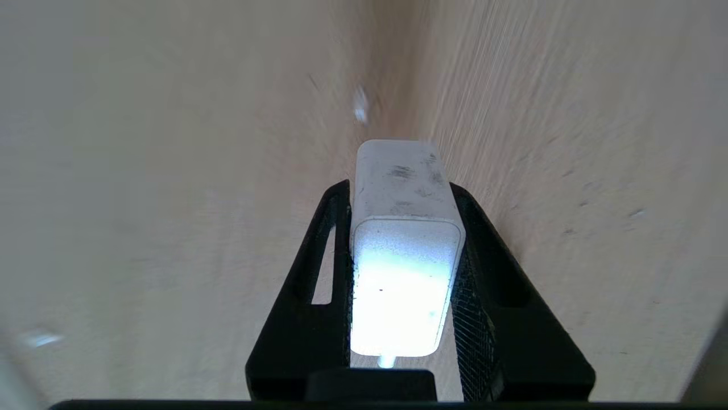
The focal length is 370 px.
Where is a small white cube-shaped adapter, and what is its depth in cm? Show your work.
Pixel: (408, 229)
Edge pixels: (352, 249), (461, 249)
Apparent size = 461 - 352 = 109 px
Real size ≈ 2.8 cm
Depth = focal length × real size / apparent size = 370 × 2.8 / 109 = 9.5 cm
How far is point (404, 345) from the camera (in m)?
0.111
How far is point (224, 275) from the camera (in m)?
0.175
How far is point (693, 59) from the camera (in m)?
0.160
